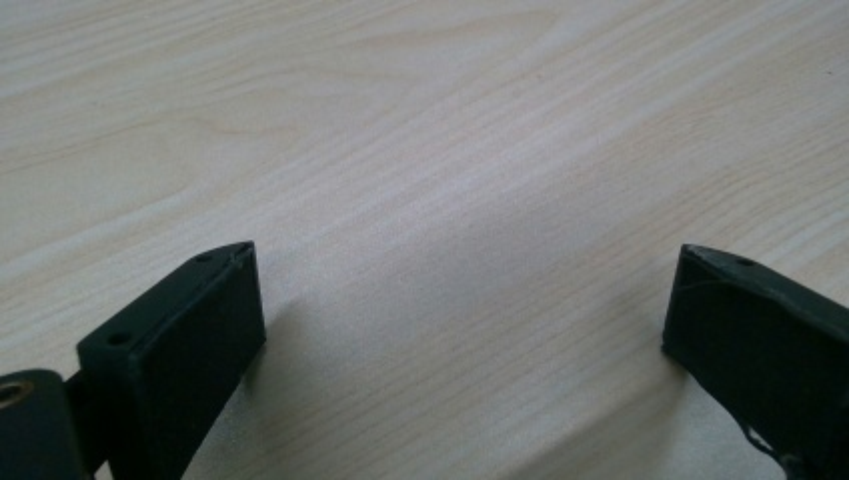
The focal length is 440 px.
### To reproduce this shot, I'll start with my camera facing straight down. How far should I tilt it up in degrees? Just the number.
27

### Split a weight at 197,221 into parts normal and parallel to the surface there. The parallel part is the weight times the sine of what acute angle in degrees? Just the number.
0

